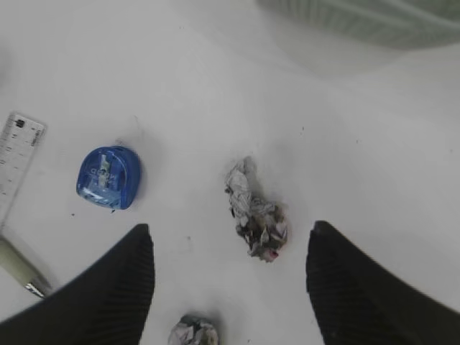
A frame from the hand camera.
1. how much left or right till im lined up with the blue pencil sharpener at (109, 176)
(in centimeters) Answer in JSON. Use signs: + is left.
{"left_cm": 7.5}
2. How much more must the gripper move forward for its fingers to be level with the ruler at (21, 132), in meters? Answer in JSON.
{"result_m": 0.144}
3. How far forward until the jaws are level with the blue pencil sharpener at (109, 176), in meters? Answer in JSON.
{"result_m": 0.106}
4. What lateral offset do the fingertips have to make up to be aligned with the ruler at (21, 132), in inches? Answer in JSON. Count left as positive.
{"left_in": 5.7}
